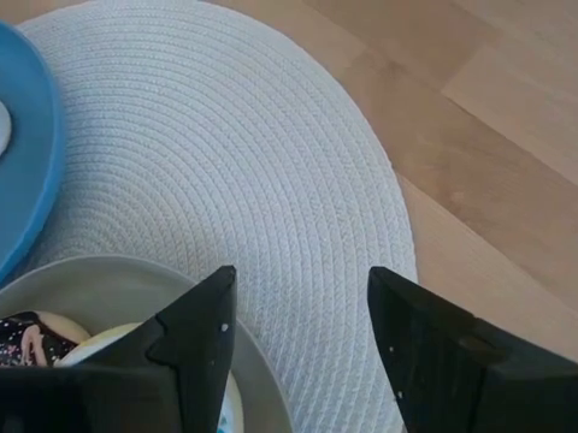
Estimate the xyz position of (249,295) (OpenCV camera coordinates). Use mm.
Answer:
(-20, 39, 194)

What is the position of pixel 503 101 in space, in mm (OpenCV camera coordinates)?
(109, -59, 201)

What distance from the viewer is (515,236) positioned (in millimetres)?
182

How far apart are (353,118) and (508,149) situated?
78 millimetres

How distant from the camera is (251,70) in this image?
22.9cm

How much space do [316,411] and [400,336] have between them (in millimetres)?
106

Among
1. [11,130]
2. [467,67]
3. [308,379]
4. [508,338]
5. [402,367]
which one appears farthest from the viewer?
[11,130]

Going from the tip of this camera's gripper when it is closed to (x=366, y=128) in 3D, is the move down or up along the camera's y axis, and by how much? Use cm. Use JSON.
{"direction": "up", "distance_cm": 6.6}

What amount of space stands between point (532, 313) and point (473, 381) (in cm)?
13.6

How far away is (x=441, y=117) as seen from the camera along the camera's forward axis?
0.20m

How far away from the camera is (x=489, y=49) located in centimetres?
21.0

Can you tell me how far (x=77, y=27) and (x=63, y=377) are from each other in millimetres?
295

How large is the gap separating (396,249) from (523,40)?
0.13 meters

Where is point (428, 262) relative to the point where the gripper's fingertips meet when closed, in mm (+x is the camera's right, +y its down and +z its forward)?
(59, 3, 76)

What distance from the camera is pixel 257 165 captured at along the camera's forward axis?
0.695ft

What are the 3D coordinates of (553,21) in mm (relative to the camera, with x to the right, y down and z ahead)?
(138, -103, 207)

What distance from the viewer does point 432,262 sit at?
185 millimetres

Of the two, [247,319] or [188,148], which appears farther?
[188,148]

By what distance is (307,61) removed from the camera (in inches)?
8.84

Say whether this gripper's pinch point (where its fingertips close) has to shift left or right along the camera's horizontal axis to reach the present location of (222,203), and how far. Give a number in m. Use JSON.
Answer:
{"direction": "left", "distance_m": 0.043}

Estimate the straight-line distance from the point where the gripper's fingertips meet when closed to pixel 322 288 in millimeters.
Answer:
81

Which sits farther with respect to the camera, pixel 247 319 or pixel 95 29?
pixel 95 29

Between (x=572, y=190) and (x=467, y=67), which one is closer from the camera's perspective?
(x=572, y=190)

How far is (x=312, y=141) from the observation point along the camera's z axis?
0.690 feet

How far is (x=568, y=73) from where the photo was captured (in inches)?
7.83

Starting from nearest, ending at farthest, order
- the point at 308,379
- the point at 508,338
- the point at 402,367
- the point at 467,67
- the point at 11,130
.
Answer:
the point at 508,338 → the point at 402,367 → the point at 308,379 → the point at 467,67 → the point at 11,130

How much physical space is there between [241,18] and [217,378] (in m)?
0.22
